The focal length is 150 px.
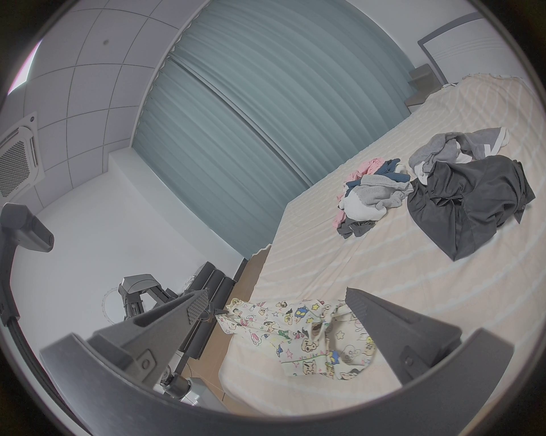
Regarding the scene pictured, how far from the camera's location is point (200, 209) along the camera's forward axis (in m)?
2.121

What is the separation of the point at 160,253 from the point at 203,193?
3.350ft

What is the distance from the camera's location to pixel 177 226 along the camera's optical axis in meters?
1.919

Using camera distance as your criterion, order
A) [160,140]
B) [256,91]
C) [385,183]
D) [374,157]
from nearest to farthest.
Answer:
[385,183], [374,157], [256,91], [160,140]

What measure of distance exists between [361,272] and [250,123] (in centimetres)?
157.6

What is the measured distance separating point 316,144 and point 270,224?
1176 millimetres

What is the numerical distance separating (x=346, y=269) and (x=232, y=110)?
170.9 centimetres

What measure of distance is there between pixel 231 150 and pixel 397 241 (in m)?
1.705

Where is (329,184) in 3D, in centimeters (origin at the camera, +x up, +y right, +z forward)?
(25.9, 42.9, 106.7)

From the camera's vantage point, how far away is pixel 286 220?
1196 mm

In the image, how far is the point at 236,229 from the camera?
2.206 m

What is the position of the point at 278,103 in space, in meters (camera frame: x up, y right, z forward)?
(1.108, 0.051, 1.201)

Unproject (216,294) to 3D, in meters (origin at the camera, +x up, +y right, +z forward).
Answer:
(-1.060, -0.784, 1.841)

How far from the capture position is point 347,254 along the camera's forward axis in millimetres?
464

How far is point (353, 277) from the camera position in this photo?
382 mm

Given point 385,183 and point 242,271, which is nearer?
point 385,183

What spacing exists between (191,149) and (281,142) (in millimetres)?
1163

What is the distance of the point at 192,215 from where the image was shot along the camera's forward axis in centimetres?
215.5

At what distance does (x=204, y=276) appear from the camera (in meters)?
1.876

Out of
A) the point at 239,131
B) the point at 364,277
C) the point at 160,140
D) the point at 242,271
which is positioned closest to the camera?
the point at 364,277

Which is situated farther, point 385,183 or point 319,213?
point 319,213

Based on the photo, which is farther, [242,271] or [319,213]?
[242,271]

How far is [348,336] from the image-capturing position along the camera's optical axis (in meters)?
0.237
